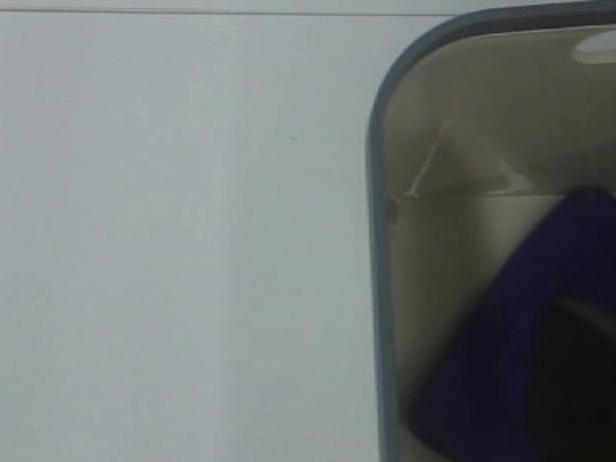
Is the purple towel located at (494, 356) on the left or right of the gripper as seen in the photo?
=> Right
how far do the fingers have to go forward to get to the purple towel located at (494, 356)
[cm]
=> 25.6 centimeters
